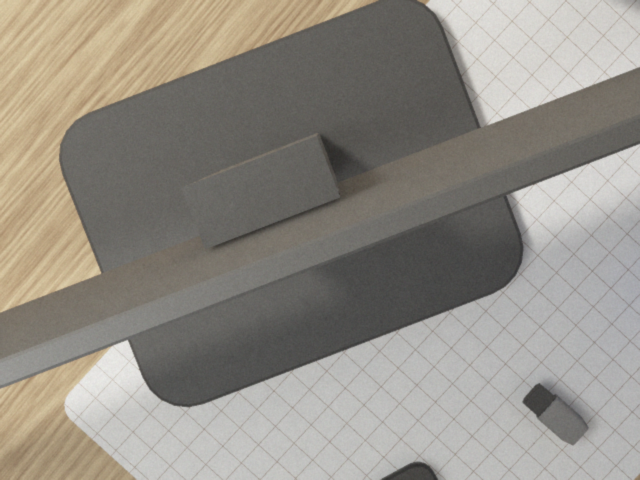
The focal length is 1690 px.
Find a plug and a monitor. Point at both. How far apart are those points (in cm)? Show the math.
Plug: at (555, 414), depth: about 91.3 cm
Monitor: at (364, 121), depth: about 90.7 cm
Offset across the image: about 18.9 cm
Depth offset = 91.3 - 90.7 = 0.6 cm
Total distance = sqrt(offset across the image^2 + depth offset^2) = sqrt(18.9^2 + 0.6^2) = 18.9 cm
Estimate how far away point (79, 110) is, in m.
0.918
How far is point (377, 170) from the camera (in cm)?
80.1
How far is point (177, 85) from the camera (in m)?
0.906
